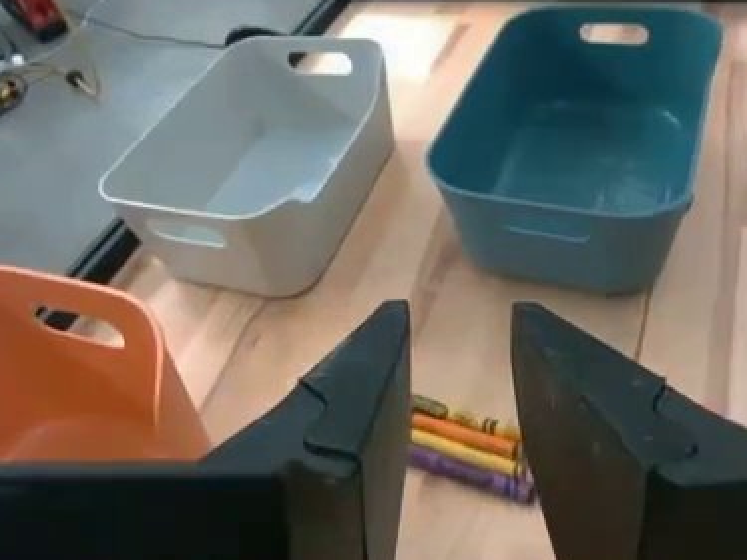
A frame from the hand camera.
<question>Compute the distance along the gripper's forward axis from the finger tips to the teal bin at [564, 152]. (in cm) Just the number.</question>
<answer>35.5</answer>
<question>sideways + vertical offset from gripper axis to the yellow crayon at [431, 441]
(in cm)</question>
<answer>0.3 to the right, then 16.1 down</answer>
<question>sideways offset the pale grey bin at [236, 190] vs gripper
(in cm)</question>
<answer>14.3 to the left</answer>
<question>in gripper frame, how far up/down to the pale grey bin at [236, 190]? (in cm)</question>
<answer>9.8 down</answer>
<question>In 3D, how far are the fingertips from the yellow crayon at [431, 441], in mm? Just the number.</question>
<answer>234</answer>
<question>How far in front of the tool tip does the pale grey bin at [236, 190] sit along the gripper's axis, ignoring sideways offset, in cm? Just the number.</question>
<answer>38.6</answer>
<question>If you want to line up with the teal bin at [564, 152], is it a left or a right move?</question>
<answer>right</answer>
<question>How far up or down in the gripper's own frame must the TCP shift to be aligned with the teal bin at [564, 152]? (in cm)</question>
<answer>5.9 down</answer>
